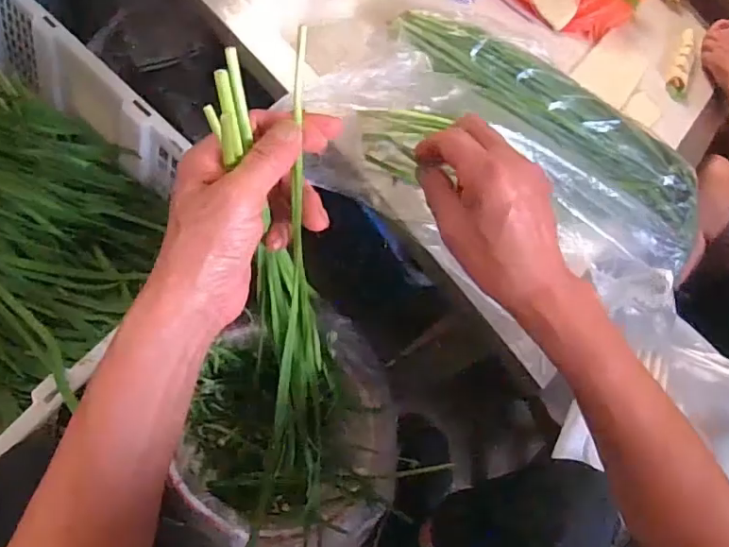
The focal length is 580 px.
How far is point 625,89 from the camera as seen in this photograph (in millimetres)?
648

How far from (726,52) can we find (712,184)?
0.216m

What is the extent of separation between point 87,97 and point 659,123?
2.226ft

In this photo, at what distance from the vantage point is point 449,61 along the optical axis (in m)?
0.513

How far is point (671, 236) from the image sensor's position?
20.89 inches

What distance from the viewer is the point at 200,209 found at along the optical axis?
28.5 cm

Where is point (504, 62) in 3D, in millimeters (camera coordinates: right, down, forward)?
(137, -198, 516)

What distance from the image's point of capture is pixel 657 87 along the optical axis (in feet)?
2.245

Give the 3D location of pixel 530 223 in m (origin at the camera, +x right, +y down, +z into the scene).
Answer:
(0.100, -0.029, 0.340)

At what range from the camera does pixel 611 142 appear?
1.750ft

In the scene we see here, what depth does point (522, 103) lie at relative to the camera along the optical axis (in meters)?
0.519

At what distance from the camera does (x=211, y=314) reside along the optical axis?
29.7 centimetres

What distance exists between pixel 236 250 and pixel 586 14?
0.609 m

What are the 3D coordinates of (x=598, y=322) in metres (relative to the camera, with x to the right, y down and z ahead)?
(0.143, 0.031, 0.334)

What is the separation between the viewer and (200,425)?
2.132 ft
